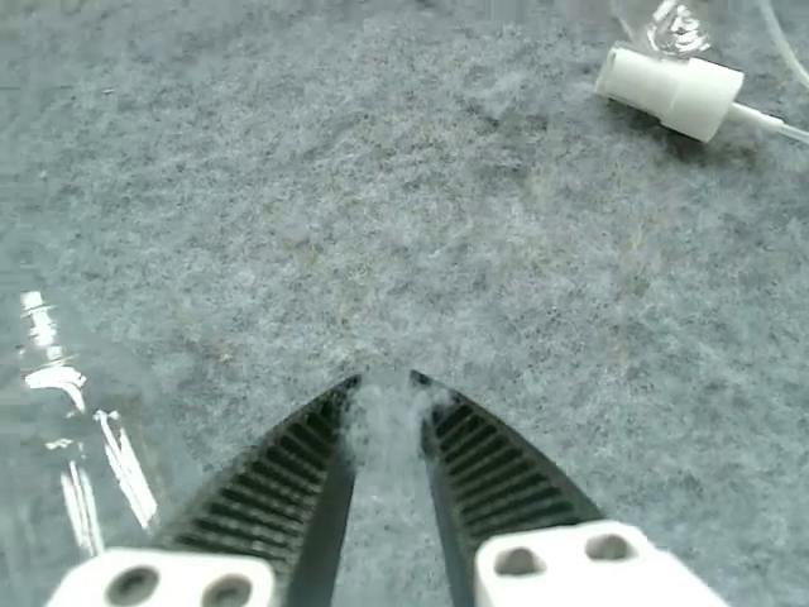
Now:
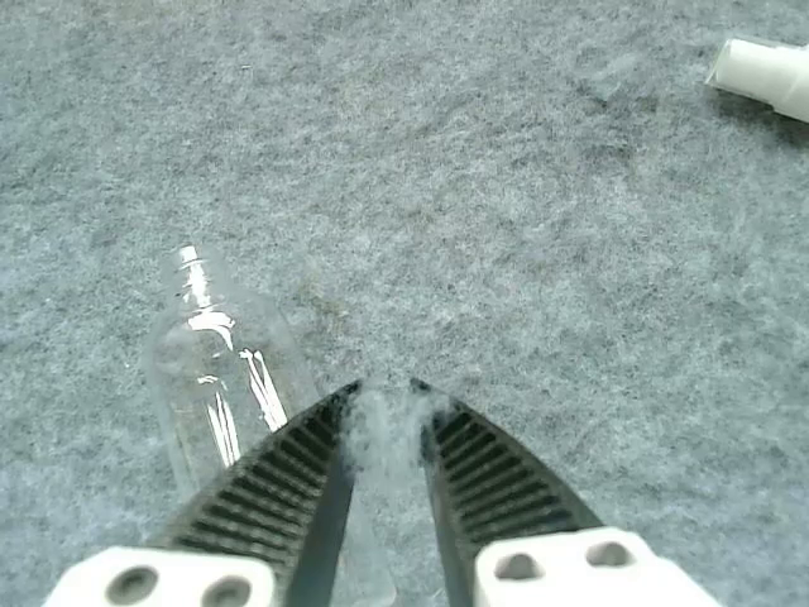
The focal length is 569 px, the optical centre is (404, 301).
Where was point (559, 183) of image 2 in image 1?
[454, 206]
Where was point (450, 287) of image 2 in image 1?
[344, 322]
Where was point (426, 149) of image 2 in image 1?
[313, 175]
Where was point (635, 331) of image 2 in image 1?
[541, 360]
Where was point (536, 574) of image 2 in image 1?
on the gripper
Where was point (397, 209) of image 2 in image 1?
[283, 239]
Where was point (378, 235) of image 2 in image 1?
[263, 269]
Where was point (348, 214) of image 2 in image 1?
[229, 247]
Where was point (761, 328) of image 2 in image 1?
[666, 349]
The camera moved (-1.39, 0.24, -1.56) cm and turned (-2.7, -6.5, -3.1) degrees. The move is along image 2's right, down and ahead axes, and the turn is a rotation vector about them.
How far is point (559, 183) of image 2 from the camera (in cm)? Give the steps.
In image 1: (454, 206)
Lens distortion: small
Without the rotation = (454, 206) rotated by (2.7, 6.5, 3.1) degrees = (527, 181)
Disparity in x = 527 − 559 = -32 px
Pixels from centre = 527 − 404 = 123 px
Depth = (focal length × move right − pixels from centre × move ahead) / disparity = (569 × (-1.39) − 123 × (-1.56)) / (-32) = (-790.91 − (-191.88)) / (-32) = -599.03 / (-32) = 18.7 cm
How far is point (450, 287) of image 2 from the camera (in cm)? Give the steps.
In image 1: (344, 322)
Lens distortion: small
Without the rotation = (344, 322) rotated by (2.7, 6.5, 3.1) degrees = (408, 294)
Disparity in x = 408 − 450 = -42 px
Pixels from centre = 408 − 404 = 4 px
Depth = (focal length × move right − pixels from centre × move ahead) / disparity = (569 × (-1.39) − 4 × (-1.56)) / (-42) = (-790.91 − (-6.24)) / (-42) = -784.67 / (-42) = 18.7 cm
